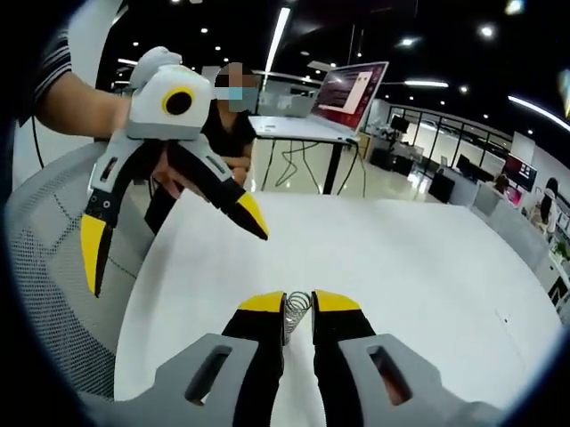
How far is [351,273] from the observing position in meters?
0.25

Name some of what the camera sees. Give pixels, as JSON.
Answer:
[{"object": "small spring", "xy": [296, 309]}]

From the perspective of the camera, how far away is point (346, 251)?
11.56 inches

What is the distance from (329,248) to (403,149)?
504.6 centimetres

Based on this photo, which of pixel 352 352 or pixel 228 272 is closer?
pixel 352 352

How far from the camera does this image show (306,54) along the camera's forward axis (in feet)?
12.02

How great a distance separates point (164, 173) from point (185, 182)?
3.2 centimetres

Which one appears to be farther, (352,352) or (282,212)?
(282,212)

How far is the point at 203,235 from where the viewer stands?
271 millimetres

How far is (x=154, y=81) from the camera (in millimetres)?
86

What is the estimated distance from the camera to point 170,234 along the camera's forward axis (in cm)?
25.6

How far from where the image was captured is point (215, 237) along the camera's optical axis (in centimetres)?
27.3

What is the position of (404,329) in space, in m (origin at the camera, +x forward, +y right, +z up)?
(0.167, 0.138, -0.145)

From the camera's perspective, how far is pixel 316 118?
0.62 m

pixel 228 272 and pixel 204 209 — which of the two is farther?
pixel 204 209

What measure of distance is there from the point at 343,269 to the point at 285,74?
231.13 inches

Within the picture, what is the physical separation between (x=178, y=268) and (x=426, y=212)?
2.171ft

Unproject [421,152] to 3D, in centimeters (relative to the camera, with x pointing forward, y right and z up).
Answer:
(403.6, 348.7, 158.5)
